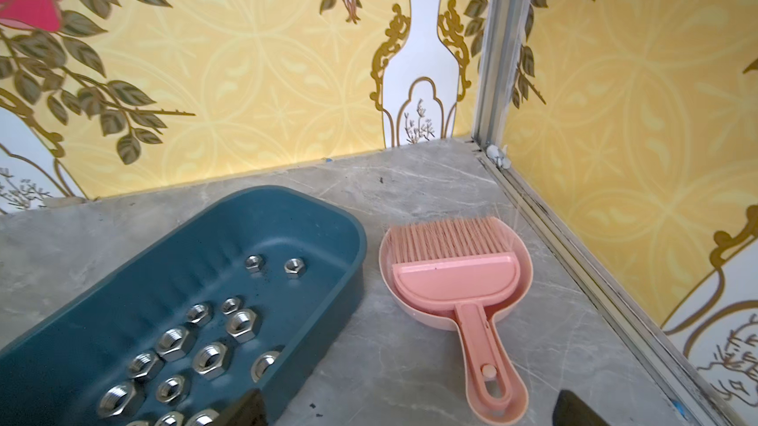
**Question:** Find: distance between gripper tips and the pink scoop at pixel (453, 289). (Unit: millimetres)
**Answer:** The distance from the fingertips to the pink scoop at pixel (453, 289) is 186 millimetres.

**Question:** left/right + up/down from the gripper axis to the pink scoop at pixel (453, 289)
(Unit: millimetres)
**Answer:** The in-plane displacement from the gripper axis to the pink scoop at pixel (453, 289) amounts to 47 millimetres right and 78 millimetres down.

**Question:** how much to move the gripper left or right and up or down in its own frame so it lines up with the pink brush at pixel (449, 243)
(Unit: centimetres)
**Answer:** To line the gripper up with the pink brush at pixel (449, 243) in its own frame, it should move 5.0 centimetres right and 6.4 centimetres down.

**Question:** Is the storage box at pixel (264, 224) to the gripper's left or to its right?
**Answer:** Aligning the TCP with the storage box at pixel (264, 224) requires a shift to the left.

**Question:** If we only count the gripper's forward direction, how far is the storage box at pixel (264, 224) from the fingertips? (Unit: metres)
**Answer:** To be level with the storage box at pixel (264, 224), the gripper must still advance 0.232 metres.

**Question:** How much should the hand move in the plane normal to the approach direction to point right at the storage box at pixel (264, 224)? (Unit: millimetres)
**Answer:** To line the gripper up with the storage box at pixel (264, 224) in its own frame, it should move 151 millimetres left and 49 millimetres down.

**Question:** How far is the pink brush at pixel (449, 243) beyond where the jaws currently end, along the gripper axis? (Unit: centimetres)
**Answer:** For the fingertips to be even with the pink brush at pixel (449, 243), the arm must advance 22.1 centimetres.

